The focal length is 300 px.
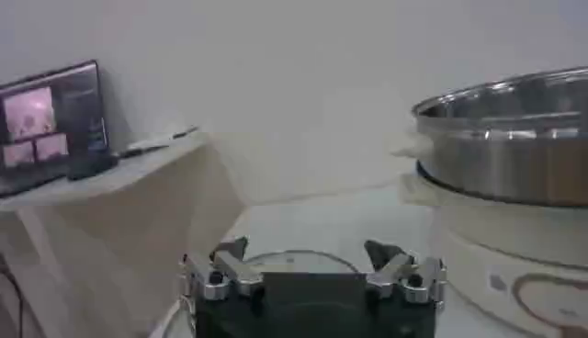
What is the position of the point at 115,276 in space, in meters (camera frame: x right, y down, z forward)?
(-0.582, 0.334, 0.975)

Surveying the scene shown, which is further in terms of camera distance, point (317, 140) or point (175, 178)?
point (175, 178)

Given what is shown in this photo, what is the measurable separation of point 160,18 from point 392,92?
581mm

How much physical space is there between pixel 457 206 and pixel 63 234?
1.135 m

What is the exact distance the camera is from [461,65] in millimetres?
627

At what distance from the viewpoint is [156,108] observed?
0.799 metres

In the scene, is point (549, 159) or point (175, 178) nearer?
point (549, 159)

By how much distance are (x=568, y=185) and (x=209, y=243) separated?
2.678ft

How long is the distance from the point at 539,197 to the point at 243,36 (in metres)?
0.657

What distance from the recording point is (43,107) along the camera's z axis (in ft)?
2.701

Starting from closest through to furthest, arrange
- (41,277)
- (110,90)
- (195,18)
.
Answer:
(195,18) < (110,90) < (41,277)

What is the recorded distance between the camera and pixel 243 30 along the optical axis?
27.55 inches

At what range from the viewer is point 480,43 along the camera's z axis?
60.7 cm

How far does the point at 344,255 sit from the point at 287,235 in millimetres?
148

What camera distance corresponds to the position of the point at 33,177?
0.659 meters

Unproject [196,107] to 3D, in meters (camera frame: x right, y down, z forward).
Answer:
(-0.253, -0.169, 0.776)

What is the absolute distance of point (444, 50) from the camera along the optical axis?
0.625 metres

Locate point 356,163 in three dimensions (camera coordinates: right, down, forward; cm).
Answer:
(14.8, -2.2, 73.4)

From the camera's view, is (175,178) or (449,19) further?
(175,178)

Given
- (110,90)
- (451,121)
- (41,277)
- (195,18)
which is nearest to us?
(451,121)

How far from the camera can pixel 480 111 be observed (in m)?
0.441

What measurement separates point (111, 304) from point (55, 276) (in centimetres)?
21.8

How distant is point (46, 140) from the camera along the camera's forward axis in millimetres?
823
